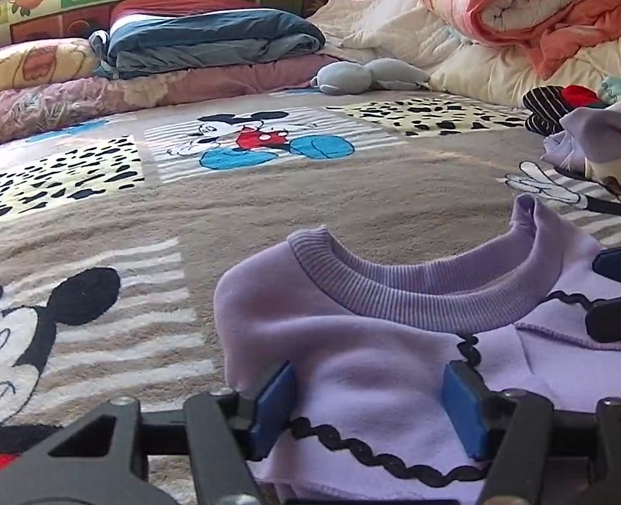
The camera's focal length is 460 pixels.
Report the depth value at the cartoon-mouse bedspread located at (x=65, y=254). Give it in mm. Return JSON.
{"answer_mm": 327}
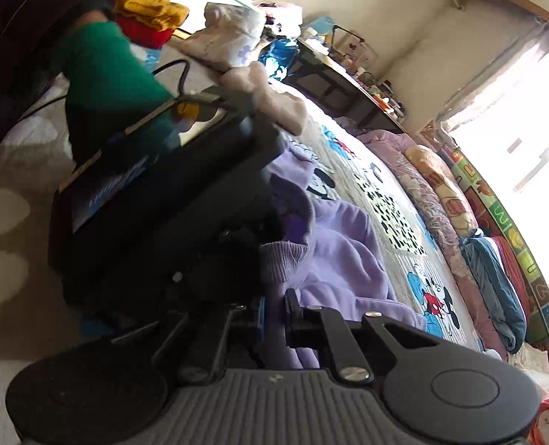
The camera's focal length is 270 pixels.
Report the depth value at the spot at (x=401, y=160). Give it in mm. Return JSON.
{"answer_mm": 1335}
